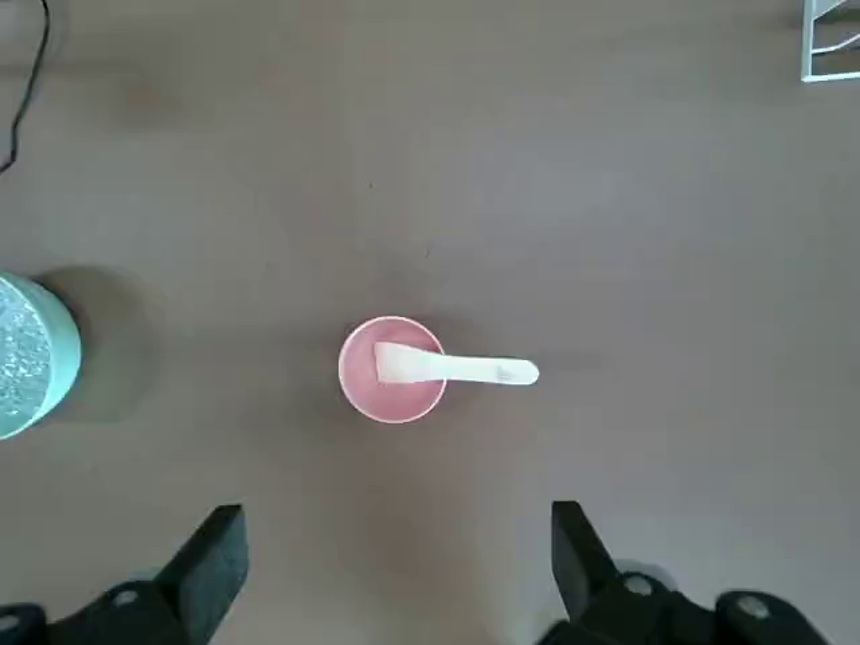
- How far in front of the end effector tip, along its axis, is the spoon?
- 39.1 cm
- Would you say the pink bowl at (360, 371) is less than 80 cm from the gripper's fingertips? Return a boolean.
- True
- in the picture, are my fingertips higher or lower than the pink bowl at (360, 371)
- Lower
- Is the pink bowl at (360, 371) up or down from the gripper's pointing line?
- Down
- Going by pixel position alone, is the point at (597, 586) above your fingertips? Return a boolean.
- False
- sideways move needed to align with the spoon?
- Right: 3.4 cm
